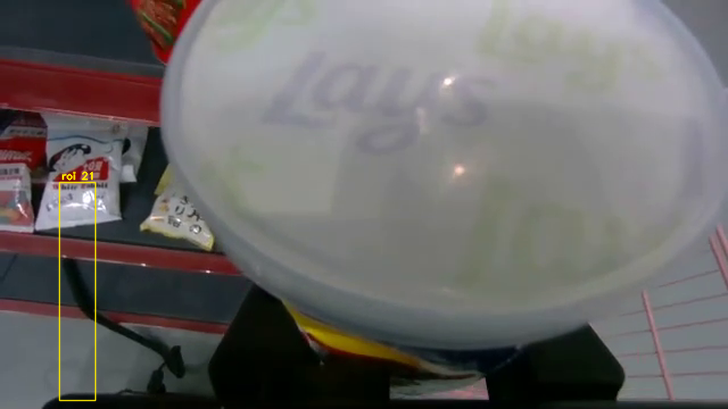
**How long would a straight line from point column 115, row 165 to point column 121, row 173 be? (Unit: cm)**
approx. 1.7 centimetres

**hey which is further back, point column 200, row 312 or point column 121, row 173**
point column 200, row 312

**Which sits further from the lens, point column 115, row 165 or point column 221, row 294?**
point column 221, row 294

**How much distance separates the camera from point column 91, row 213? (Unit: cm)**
approx. 65.3 centimetres

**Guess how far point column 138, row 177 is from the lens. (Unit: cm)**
approx. 70.4 centimetres

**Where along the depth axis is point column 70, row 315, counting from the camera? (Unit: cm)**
approx. 99.3 centimetres

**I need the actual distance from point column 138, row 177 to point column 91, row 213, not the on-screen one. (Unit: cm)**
approx. 9.9 centimetres

